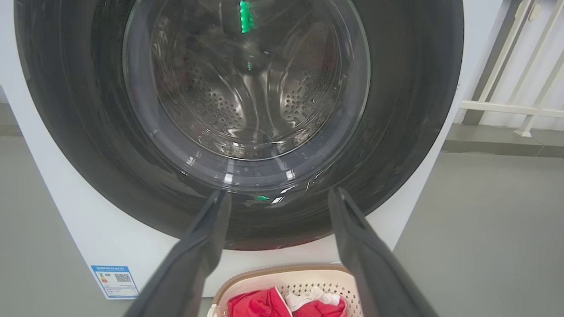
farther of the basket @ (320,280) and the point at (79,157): The basket @ (320,280)
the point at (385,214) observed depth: 46 cm
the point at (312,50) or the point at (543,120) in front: The point at (312,50)
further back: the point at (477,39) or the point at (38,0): The point at (477,39)
